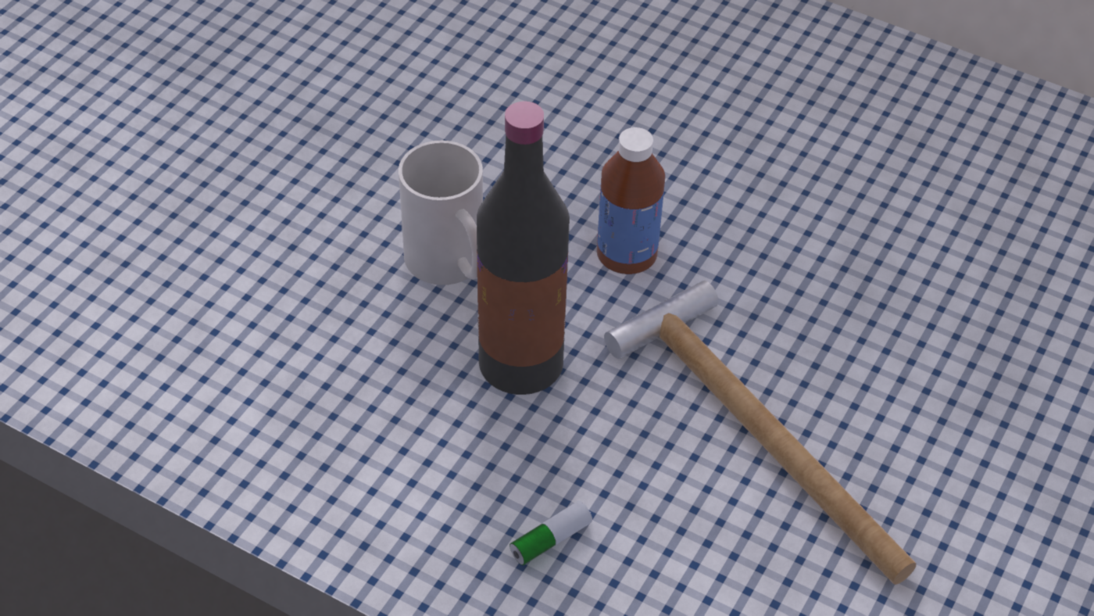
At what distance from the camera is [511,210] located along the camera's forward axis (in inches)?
54.56

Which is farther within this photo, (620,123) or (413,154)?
(620,123)

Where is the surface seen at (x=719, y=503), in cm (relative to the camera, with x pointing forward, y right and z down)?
(147.1, 14.5, 16.4)

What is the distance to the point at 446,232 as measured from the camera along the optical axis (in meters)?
1.569

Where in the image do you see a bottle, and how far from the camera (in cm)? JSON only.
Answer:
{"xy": [522, 264], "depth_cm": 141.1}

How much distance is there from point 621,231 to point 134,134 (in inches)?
20.22

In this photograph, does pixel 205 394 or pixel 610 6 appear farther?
pixel 610 6

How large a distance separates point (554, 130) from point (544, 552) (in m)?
0.504

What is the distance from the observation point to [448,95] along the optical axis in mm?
1790

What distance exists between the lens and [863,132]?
5.798ft

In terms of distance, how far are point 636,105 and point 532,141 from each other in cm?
46.6

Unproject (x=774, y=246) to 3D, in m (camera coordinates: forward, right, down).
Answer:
(1.663, 0.216, -0.058)

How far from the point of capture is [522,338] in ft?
4.863

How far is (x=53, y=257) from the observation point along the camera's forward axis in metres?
1.636

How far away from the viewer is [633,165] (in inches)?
60.94

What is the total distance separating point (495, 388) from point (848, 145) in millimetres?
469

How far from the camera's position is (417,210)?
1.555 meters
